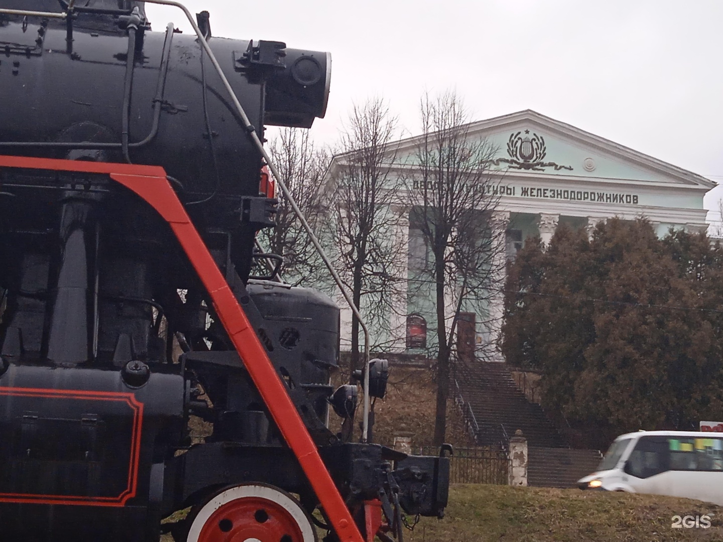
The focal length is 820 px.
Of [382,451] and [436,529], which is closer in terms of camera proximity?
[382,451]

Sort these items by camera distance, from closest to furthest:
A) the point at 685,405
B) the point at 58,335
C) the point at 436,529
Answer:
the point at 58,335 → the point at 436,529 → the point at 685,405

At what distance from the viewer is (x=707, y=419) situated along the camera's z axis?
26656 mm

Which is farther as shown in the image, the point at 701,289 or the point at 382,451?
the point at 701,289

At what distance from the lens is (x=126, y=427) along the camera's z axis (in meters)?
4.88

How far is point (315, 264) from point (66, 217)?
16.3 meters

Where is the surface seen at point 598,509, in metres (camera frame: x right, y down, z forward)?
(2.87, 2.89, 9.88)

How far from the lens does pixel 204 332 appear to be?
20.2ft

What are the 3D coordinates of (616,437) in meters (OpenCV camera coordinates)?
(8.60, 5.62, 27.53)

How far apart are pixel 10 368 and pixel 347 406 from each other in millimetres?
2597

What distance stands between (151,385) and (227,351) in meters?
0.77

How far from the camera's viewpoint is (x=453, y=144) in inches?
1030

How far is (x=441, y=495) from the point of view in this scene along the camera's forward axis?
5965mm

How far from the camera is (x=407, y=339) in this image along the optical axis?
104 feet

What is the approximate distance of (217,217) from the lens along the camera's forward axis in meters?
5.80

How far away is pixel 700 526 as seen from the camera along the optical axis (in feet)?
31.0

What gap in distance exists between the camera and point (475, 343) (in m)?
31.7

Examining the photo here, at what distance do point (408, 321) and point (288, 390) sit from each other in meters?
29.8

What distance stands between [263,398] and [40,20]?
306cm

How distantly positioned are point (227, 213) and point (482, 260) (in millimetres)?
21034

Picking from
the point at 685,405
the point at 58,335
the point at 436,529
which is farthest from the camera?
the point at 685,405

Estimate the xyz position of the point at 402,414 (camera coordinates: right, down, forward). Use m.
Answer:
(1.37, 4.82, 27.31)
